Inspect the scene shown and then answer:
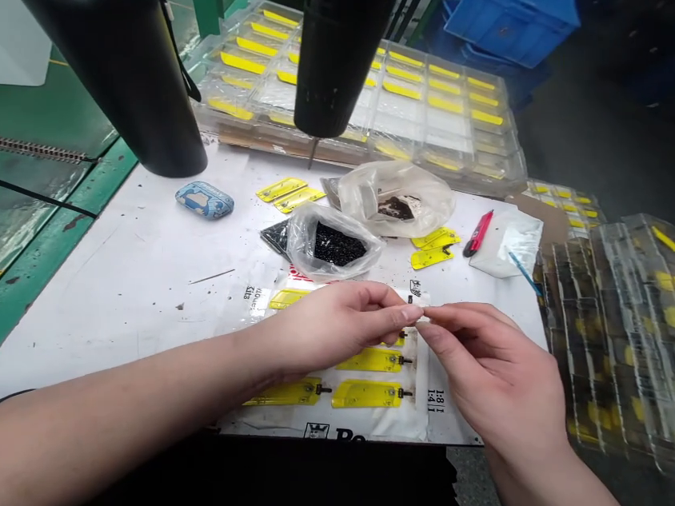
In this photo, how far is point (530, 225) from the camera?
40.8 centimetres

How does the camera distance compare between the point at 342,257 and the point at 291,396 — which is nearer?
the point at 291,396

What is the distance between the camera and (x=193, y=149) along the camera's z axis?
0.982 feet

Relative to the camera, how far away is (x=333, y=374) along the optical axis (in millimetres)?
268

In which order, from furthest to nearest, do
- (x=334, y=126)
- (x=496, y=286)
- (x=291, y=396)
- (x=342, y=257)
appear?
(x=496, y=286) → (x=342, y=257) → (x=291, y=396) → (x=334, y=126)

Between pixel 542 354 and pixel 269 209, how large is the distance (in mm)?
333

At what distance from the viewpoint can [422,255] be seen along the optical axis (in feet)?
1.21

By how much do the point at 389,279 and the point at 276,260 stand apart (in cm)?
15.4

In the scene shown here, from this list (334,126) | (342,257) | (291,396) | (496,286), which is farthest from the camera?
(496,286)

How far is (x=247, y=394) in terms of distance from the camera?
169 millimetres

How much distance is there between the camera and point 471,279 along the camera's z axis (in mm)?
379

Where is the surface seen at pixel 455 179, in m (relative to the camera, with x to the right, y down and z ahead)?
(0.199, -0.164, 0.440)

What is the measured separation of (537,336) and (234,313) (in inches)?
16.18

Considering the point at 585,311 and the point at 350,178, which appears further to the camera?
the point at 585,311

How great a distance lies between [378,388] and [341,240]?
23.0cm

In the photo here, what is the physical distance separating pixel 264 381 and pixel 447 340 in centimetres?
15.0

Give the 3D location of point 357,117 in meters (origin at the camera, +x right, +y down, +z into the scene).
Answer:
(0.030, -0.282, 0.401)

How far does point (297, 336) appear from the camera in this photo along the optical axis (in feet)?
0.55

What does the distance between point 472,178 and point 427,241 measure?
187 mm

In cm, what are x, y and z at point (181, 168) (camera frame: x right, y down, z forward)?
(-20.1, -14.3, 31.3)

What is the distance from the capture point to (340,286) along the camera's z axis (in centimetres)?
21.1

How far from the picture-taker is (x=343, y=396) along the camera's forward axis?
0.26 metres

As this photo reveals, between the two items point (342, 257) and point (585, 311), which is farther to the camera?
point (585, 311)
